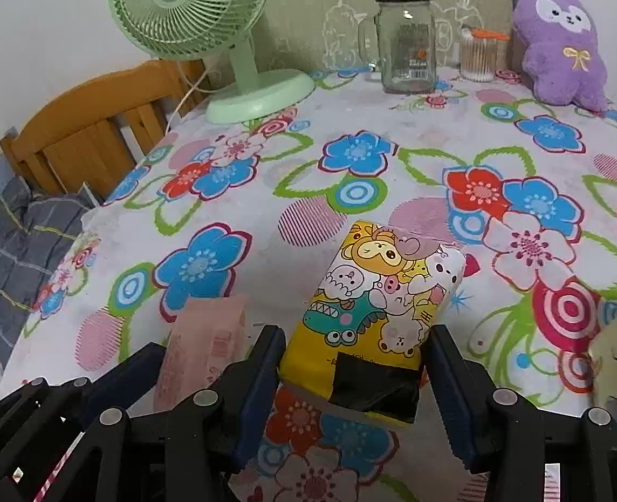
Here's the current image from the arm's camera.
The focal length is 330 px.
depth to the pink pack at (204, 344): 0.144 metres
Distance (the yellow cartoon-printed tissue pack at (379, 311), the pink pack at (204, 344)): 0.083 metres
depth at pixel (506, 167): 0.250 metres
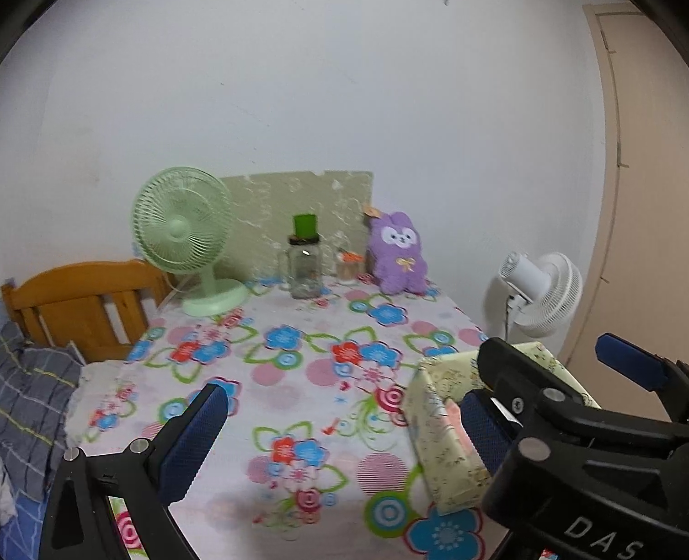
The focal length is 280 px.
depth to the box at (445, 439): 0.200 metres
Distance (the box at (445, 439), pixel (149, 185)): 0.582 metres
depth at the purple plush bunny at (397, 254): 0.662 metres
